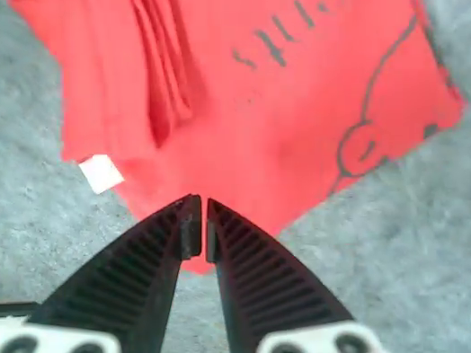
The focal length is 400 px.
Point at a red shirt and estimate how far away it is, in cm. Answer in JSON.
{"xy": [294, 104], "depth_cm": 18.5}
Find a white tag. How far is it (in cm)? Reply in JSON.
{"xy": [101, 173], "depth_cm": 20.5}
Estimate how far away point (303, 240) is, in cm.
22.4
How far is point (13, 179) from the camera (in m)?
0.211
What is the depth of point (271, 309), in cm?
8.5
